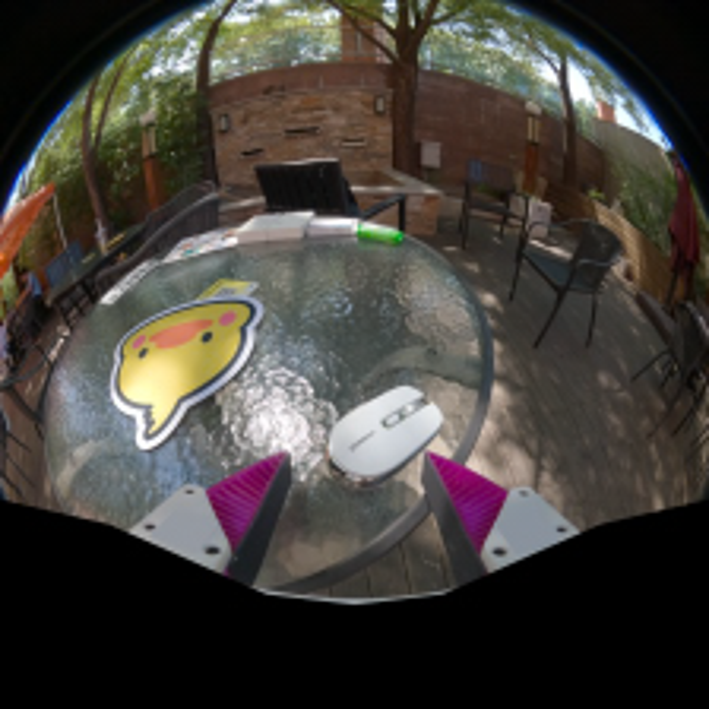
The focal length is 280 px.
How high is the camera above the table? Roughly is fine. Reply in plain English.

The camera is at 8 in.

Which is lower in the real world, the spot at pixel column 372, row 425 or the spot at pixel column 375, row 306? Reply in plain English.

It's the spot at pixel column 375, row 306.

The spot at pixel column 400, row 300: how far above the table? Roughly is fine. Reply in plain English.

It's 0 in up.

